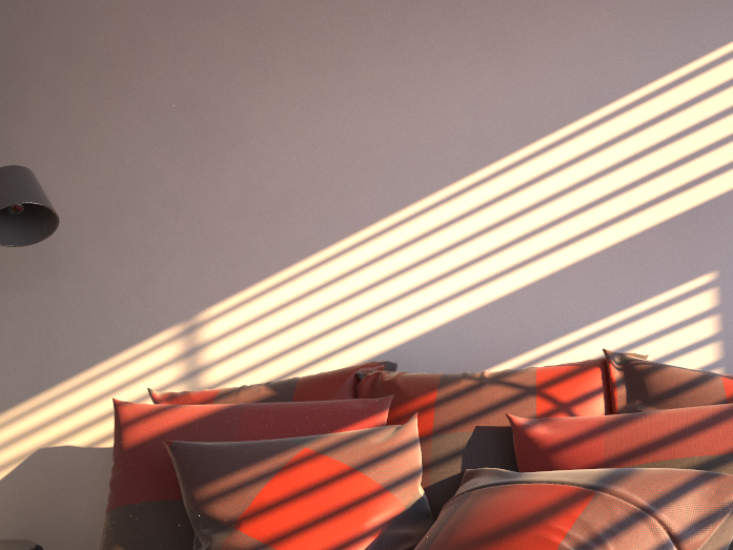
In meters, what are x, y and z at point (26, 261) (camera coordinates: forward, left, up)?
(3.18, 1.16, 0.05)

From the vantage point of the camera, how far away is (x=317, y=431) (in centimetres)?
231

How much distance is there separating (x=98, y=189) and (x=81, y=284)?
12.6 inches

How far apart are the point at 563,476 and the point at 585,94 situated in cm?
122

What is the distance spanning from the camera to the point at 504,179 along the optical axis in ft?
8.72

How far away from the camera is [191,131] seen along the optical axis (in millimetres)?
2987

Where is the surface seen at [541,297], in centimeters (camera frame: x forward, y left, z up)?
(261, -49, -6)

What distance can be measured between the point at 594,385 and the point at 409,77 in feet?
3.47

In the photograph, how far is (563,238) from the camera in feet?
8.53

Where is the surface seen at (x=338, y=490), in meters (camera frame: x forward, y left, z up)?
(2.02, 0.06, -0.47)

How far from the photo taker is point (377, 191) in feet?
9.12

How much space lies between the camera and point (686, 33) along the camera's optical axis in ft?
8.26

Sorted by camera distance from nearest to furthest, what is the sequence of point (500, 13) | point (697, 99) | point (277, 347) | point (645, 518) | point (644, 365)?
1. point (645, 518)
2. point (644, 365)
3. point (697, 99)
4. point (500, 13)
5. point (277, 347)

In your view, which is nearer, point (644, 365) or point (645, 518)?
point (645, 518)

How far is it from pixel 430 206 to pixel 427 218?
35mm

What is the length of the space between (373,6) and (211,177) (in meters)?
0.72

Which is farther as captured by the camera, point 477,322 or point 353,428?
point 477,322

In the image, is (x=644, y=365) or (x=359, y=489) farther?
(x=644, y=365)

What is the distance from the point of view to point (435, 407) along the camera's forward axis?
2.35 meters

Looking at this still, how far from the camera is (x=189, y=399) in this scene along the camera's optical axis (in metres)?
2.68

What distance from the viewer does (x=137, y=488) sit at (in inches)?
88.0

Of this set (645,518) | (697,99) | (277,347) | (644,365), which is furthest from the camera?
(277,347)

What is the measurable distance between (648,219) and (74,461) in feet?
6.52
